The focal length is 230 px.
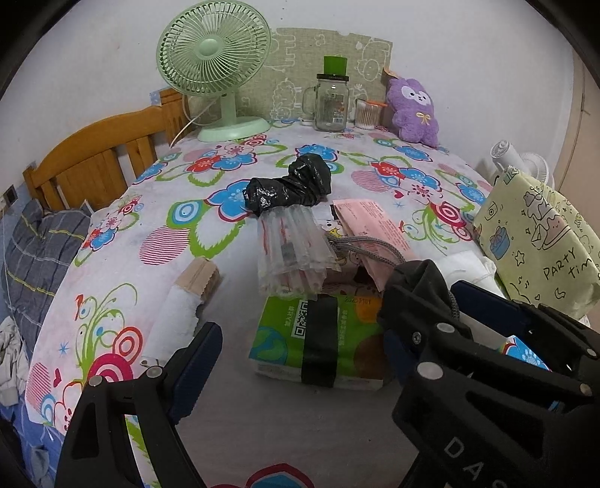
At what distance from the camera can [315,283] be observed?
13.6 cm

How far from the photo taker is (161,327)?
0.382ft

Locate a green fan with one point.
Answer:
[214, 49]

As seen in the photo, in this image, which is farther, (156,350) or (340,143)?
(340,143)

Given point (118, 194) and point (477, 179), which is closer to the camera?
point (477, 179)

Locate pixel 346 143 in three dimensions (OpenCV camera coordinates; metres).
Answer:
(0.086, -0.233, 0.406)

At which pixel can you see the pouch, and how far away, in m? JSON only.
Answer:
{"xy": [420, 274], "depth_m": 0.111}

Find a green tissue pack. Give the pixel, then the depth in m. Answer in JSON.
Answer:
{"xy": [278, 330], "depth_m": 0.117}

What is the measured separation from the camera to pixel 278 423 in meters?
0.104

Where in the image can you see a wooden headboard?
(94,161)

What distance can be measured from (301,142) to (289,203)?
24.8cm

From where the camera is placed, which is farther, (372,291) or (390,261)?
(372,291)

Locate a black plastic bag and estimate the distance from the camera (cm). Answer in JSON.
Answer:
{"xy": [289, 186], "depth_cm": 22.2}

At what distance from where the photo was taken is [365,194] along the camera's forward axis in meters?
0.263

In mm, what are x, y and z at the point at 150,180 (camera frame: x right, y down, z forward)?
(-247, -133, 299)

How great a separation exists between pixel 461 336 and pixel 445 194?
303mm

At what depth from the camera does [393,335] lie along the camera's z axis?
94 millimetres

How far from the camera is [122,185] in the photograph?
592 millimetres

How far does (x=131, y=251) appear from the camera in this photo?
189mm

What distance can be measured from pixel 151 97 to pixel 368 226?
2.319 ft

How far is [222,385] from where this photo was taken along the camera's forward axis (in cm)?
11.6

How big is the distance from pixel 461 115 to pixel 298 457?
0.901 meters
